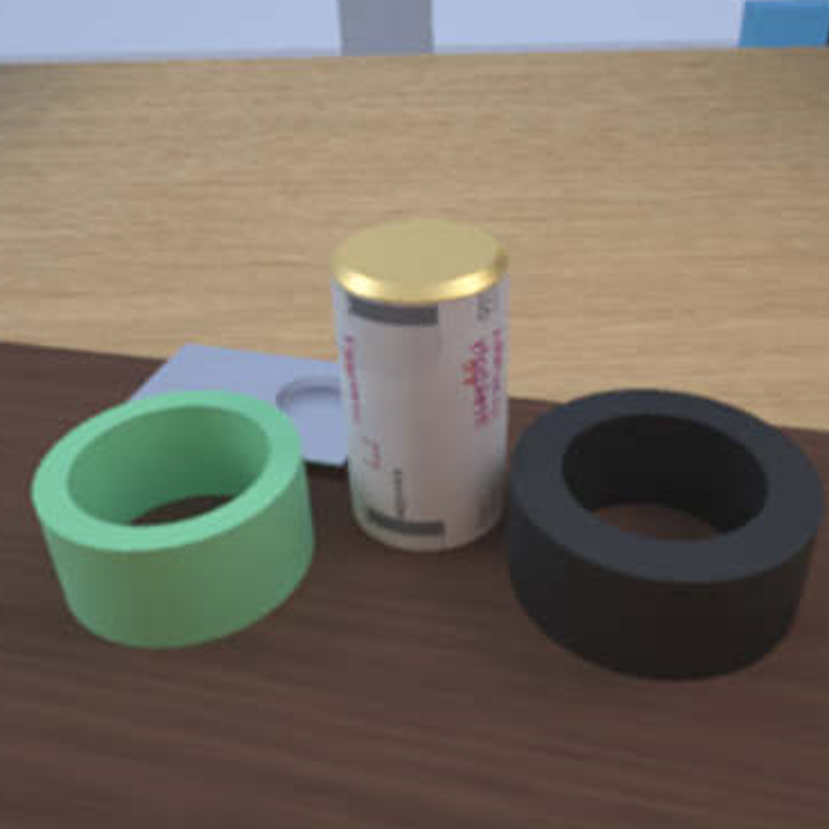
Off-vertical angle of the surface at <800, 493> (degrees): 90
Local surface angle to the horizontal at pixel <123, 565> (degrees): 90
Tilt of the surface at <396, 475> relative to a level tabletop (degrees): 90
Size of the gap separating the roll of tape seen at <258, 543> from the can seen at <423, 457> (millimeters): 18
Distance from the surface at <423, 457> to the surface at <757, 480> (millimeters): 128
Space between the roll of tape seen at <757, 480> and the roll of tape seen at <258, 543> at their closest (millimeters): 80
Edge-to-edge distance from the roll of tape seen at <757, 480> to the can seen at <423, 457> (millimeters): 7
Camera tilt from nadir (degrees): 55
